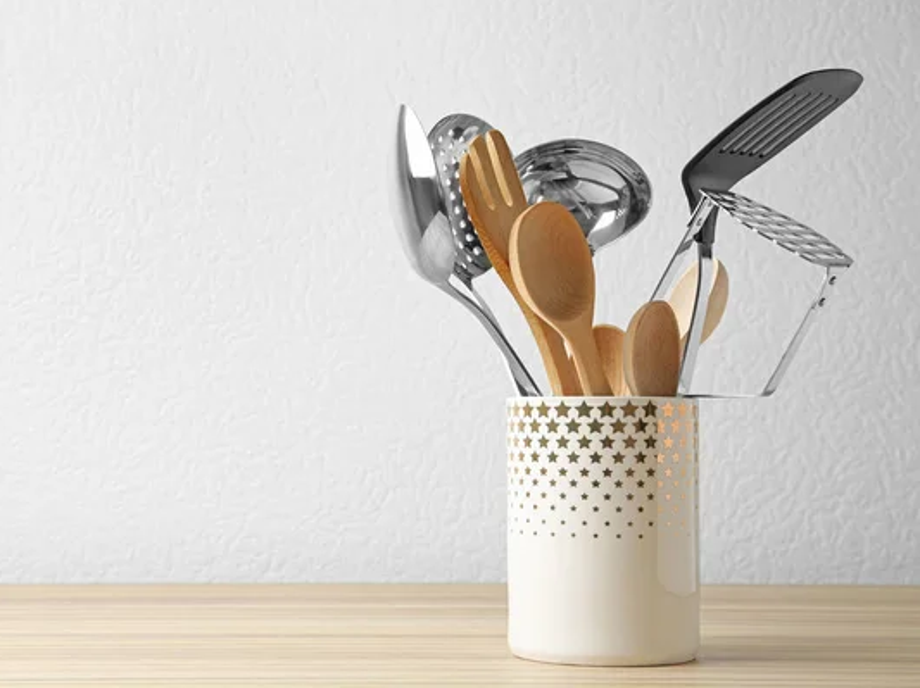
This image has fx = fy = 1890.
Depth to the metal utensil head @ 420,204, please.
A. 212.9 centimeters B. 114.8 centimeters
=> B. 114.8 centimeters
Give me the range from the camera to the ceramic utensil holder.
A. 109.8 centimeters B. 64.1 centimeters C. 37.4 centimeters
=> A. 109.8 centimeters
Is the wooden spatula @ 494,235 less than 60 centimeters away from where the picture was taken?
A. No B. Yes
=> A. No
Checking: how far is point 568,550 from my camera right now?
A. 54.5 centimeters B. 110.2 centimeters
=> B. 110.2 centimeters
What's the range from the camera to point 589,478?
A. 179.9 centimeters B. 110.4 centimeters
=> B. 110.4 centimeters
How much distance separates the camera from point 560,319?
A. 110.9 centimeters B. 157.7 centimeters
=> A. 110.9 centimeters
the depth at point 478,223?
A. 187.3 centimeters B. 114.4 centimeters
=> B. 114.4 centimeters
Checking: how far is the metal utensil head @ 420,204 from the ceramic utensil holder @ 601,531?
A. 22.6 centimeters B. 14.5 centimeters C. 35.2 centimeters
=> A. 22.6 centimeters
